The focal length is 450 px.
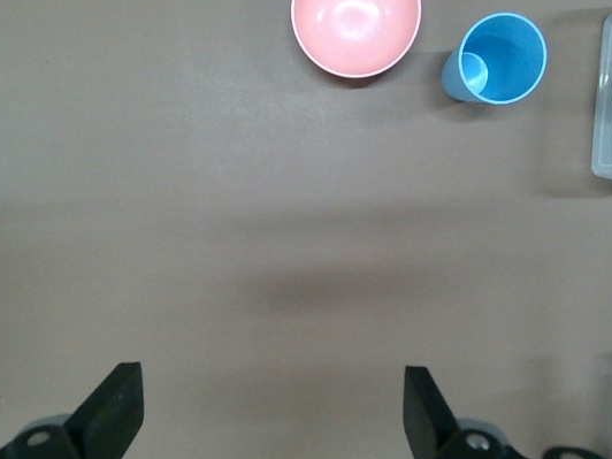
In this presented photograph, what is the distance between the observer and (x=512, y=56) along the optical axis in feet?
1.490

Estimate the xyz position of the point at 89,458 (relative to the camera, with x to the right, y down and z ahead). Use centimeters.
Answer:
(-5.6, 5.9, 11.6)

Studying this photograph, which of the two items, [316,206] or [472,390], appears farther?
[472,390]

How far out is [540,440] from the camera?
59.5 centimetres

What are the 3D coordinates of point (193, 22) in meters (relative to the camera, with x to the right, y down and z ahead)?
(-0.130, -0.241, 0.506)

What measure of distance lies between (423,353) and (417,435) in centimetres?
47.0

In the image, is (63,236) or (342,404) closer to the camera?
(63,236)

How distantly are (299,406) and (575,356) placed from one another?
1.189 ft

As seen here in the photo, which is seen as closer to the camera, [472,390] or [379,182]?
[379,182]

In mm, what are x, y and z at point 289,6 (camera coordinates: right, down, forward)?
(-19, -258, 502)

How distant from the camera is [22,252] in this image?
1.831ft

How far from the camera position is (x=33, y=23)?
509mm

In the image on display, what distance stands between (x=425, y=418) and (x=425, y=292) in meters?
0.456

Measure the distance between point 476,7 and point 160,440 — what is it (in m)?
0.673

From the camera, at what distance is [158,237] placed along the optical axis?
1.811 ft

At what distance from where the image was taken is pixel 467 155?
530mm

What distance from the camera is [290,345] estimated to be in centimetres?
57.5

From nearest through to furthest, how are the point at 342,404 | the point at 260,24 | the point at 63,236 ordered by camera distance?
1. the point at 260,24
2. the point at 63,236
3. the point at 342,404

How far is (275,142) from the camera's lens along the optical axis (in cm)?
53.0

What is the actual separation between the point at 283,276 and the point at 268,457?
252 mm

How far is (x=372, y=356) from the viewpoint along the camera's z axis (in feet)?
1.891

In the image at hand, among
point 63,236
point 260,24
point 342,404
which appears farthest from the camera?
point 342,404

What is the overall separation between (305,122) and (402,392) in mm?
367
